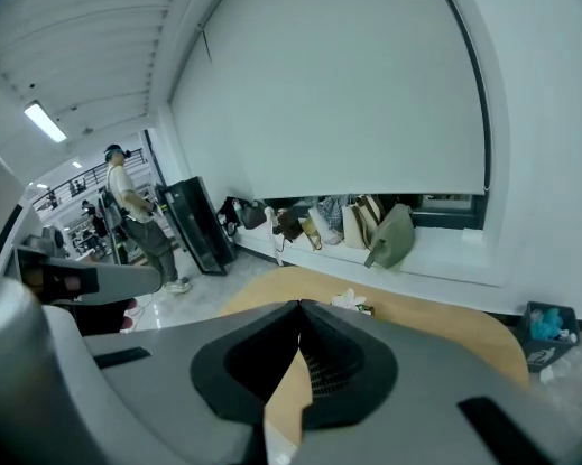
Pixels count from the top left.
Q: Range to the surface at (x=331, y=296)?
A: 592 mm
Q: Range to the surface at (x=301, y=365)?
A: 416 mm
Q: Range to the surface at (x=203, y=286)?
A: 1754 mm
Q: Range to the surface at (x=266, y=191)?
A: 1479 mm
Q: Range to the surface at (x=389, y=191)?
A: 788 mm
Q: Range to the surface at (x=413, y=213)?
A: 889 mm
